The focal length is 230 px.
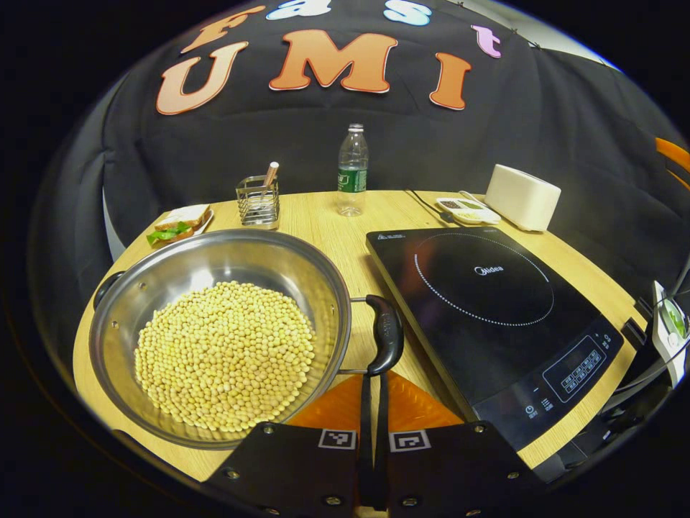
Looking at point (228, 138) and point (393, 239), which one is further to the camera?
point (228, 138)

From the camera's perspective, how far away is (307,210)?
53.8 cm

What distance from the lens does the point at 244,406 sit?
0.481ft

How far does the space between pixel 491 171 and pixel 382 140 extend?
0.500 m

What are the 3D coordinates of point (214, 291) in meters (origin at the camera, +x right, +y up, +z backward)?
(-0.172, -0.047, -0.264)

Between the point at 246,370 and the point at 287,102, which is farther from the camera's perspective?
the point at 287,102

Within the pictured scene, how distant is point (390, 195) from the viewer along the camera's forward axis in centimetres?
65.1

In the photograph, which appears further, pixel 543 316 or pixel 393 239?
pixel 393 239

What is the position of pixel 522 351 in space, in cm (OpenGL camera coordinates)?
(16.2, -9.9, -15.0)

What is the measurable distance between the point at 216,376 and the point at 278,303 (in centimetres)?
12.0

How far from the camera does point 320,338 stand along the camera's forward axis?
0.207m

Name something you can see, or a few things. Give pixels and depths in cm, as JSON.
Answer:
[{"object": "wooden counter", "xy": [343, 230], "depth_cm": 45.1}, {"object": "plate", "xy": [204, 226], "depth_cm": 43.7}]

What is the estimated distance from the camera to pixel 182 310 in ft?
0.748

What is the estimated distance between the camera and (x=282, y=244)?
0.254 metres

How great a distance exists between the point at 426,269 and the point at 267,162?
63.2cm

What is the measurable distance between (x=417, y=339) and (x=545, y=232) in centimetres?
60.1

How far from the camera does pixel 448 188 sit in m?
0.797

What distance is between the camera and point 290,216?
20.10 inches
